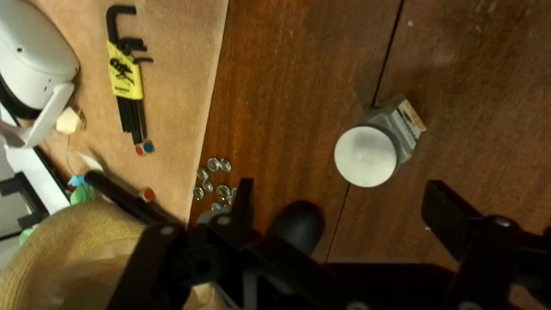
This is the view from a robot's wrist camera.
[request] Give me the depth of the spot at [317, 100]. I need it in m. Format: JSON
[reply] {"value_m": 0.331}
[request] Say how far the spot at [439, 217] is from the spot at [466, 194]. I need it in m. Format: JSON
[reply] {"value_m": 0.182}
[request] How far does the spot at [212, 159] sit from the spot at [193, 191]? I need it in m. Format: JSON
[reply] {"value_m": 0.075}
